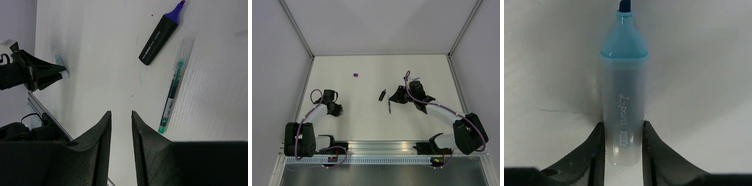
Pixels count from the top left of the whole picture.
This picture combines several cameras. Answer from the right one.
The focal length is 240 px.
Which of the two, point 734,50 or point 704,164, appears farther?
point 704,164

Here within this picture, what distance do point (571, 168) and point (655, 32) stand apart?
0.264ft

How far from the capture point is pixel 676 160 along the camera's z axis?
8.5 cm

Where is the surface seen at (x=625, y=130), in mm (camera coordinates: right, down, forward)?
(-1, 21, 134)

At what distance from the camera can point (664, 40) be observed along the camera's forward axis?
0.13 meters

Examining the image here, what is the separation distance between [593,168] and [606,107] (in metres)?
0.05

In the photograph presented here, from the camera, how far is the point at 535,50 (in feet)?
0.37

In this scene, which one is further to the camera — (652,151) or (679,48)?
(679,48)

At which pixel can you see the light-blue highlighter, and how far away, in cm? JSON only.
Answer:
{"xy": [622, 101], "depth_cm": 12.2}

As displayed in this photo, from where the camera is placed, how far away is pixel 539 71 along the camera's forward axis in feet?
0.39

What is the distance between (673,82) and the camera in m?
0.15

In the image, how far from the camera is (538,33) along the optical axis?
10.8cm

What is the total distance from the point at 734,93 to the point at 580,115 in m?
0.11

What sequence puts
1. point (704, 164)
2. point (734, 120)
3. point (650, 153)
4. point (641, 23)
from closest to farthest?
point (650, 153), point (641, 23), point (734, 120), point (704, 164)

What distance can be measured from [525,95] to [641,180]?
0.430 feet

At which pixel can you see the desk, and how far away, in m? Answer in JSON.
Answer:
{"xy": [731, 41], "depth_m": 0.141}

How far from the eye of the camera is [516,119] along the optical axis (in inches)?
5.24

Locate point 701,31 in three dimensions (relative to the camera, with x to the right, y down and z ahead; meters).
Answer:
(0.041, -0.034, 0.131)

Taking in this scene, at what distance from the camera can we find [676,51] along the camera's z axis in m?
0.14
